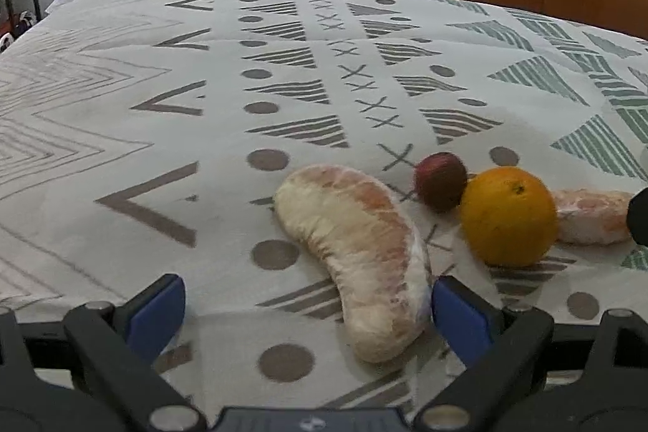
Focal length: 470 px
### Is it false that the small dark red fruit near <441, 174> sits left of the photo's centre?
yes

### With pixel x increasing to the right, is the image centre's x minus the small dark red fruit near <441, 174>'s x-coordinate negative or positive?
negative

